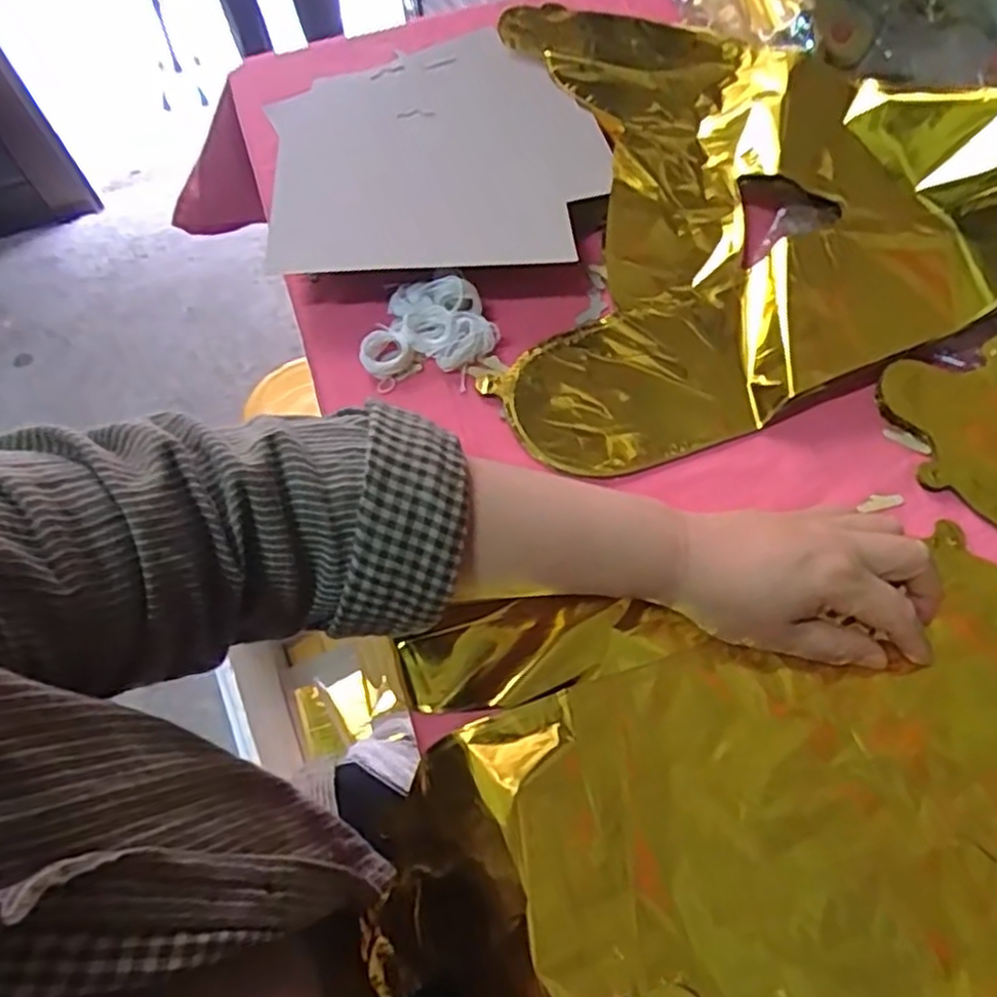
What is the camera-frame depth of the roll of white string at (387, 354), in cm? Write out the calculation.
Opposite edges: (358, 354), (415, 354)
True size parallel to the image plane ~ 3.5 cm
Size in the image = 415 - 358 = 57 px
Focal length ~ 720 px
Distance from the camera = focal length * true size / size in the image = 720 * 3.5 / 57 = 44.2 cm
